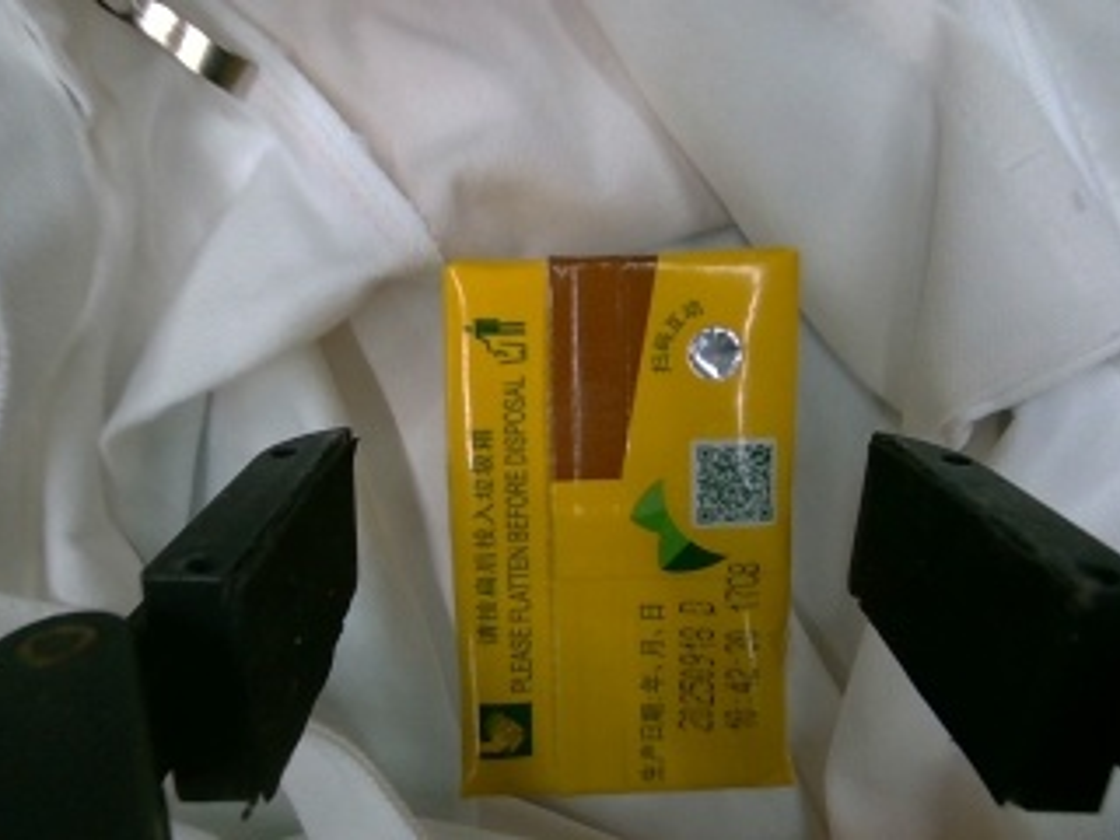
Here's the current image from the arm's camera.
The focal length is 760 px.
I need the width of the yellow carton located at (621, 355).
About 3.8 centimetres, judging by the image.
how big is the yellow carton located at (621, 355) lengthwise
My estimate is 6.2 centimetres.
